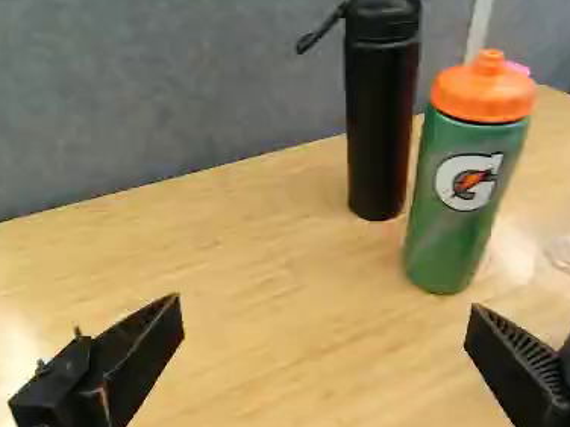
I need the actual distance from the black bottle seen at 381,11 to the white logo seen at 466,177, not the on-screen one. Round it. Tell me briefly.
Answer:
Around 6 inches, point to point.
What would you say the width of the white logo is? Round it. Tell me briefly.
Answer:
I'd say 2 inches.
